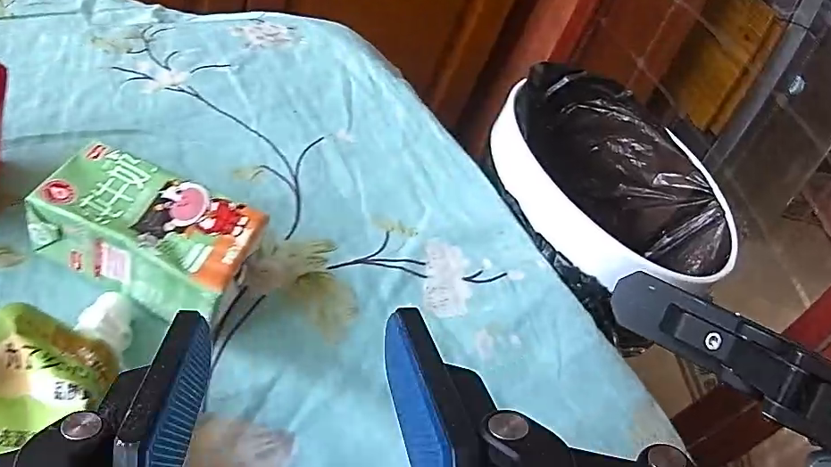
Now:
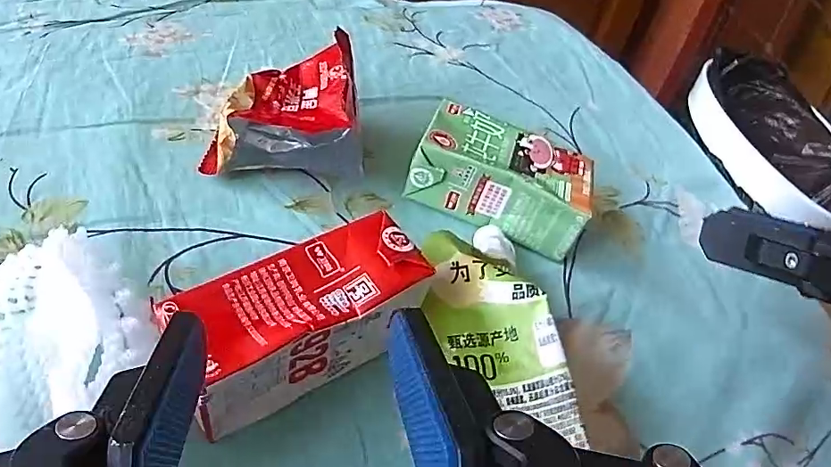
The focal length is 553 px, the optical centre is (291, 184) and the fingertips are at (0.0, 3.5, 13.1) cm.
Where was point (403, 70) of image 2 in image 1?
[105, 100]
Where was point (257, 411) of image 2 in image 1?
out of view
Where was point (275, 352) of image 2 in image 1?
out of view
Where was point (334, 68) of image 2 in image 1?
out of view
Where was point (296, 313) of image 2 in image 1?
out of view
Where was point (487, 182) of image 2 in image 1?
[102, 244]
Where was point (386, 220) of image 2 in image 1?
out of view
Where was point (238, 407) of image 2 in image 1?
out of view
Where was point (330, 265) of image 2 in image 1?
out of view
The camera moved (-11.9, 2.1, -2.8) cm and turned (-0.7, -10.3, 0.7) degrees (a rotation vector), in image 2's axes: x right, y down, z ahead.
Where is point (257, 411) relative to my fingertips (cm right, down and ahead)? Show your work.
In image 1: out of view, so can't triangulate
Depth ≈ 17.0 cm
Right of the camera ≈ -1.1 cm
Down from the camera ≈ 7.4 cm
From the fingertips = (right, down, depth) - fingertips = (-1.1, 7.4, 17.0) - (0.0, 3.5, 13.1) = (-1.1, 3.9, 3.9) cm
Is that point where the fingertips would close? no
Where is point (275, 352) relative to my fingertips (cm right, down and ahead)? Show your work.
In image 1: out of view, so can't triangulate
Depth ≈ 15.0 cm
Right of the camera ≈ -0.5 cm
Down from the camera ≈ 4.7 cm
From the fingertips = (right, down, depth) - fingertips = (-0.5, 4.7, 15.0) - (0.0, 3.5, 13.1) = (-0.5, 1.2, 1.9) cm
Is that point where the fingertips would close? no
